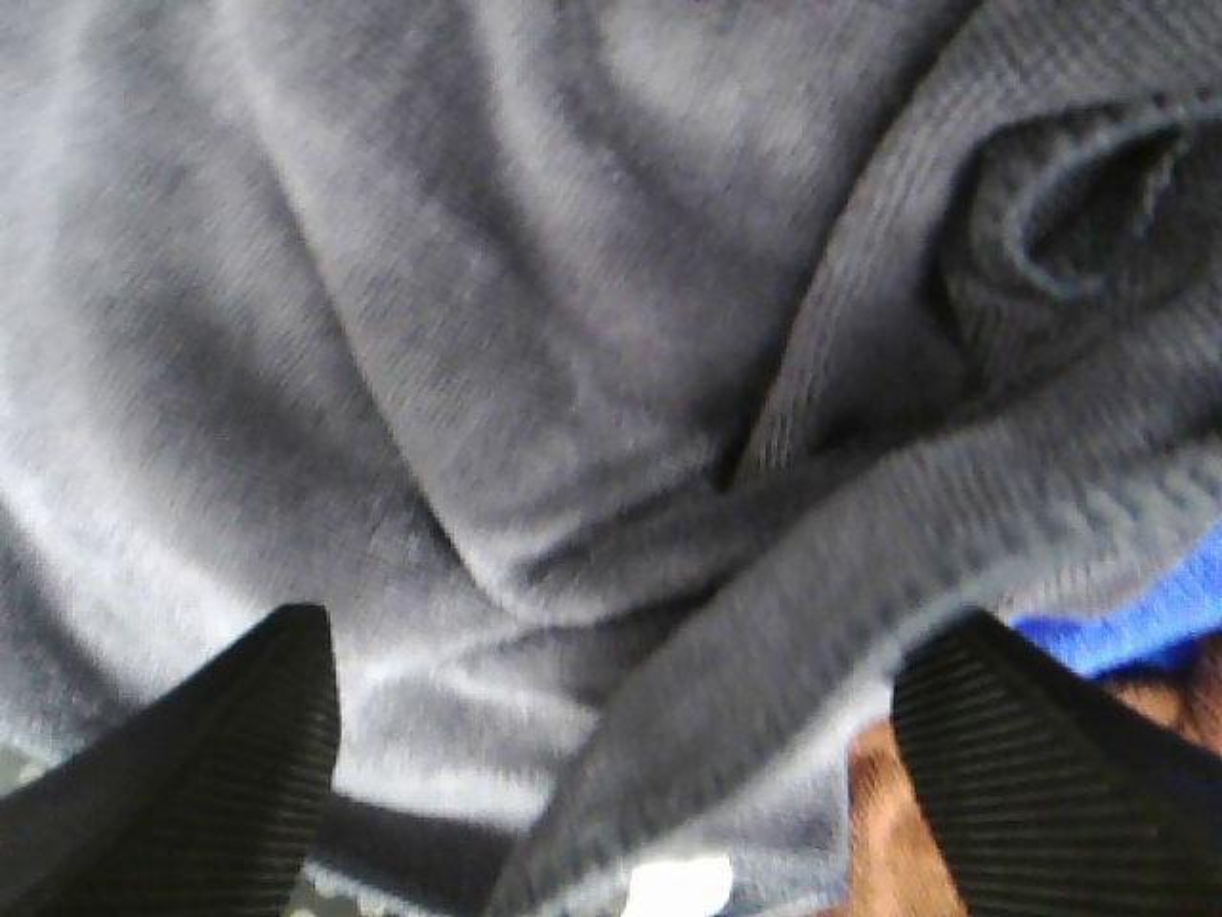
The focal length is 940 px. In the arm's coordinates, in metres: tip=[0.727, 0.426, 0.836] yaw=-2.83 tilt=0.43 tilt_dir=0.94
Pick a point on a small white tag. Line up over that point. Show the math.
Small white tag: pixel (678, 885)
Spot straight below the gripper: (658, 552)
Offset right in the image ≈ 0.011 m
Offset up in the image ≈ -0.057 m
Image right, in the arm's axes = (cos(yaw), sin(yaw)) = (cos(-2.83), sin(-2.83)) = (-0.952, -0.307)
Image up, in the arm's axes = (-sin(yaw), cos(yaw)) = (0.307, -0.952)
Move = offset right × image right + offset up × image up = 0.011 × (-0.952, -0.307) + (-0.057) × (0.307, -0.952) = (-0.028, 0.051) m
Target = tip + move = (0.727, 0.426) + (-0.028, 0.051) = (0.699, 0.477) m
Distance to move = √((-0.028)² + 0.051²) = 0.058 m
Lined up before moving (within 0.02 m)? 0.058 ≥ 0.02, so no
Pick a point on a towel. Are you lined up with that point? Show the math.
Towel: pixel (480, 287)
Spot straight below the gripper: (658, 552)
Offset right in the image ≈ -0.028 m
Offset up in the image ≈ 0.037 m
Image right, in the arm's axes = (cos(yaw), sin(yaw)) = (cos(-2.83), sin(-2.83)) = (-0.952, -0.307)
Image up, in the arm's axes = (-sin(yaw), cos(yaw)) = (0.307, -0.952)
Move = offset right × image right + offset up × image up = -0.028 × (-0.952, -0.307) + 0.037 × (0.307, -0.952) = (0.038, -0.027) m
Target = tip + move = (0.727, 0.426) + (0.038, -0.027) = (0.765, 0.399) m
Distance to move = √(0.038² + (-0.027)²) = 0.047 m
Lined up (within 0.02 m)? 0.047 ≥ 0.02, so no
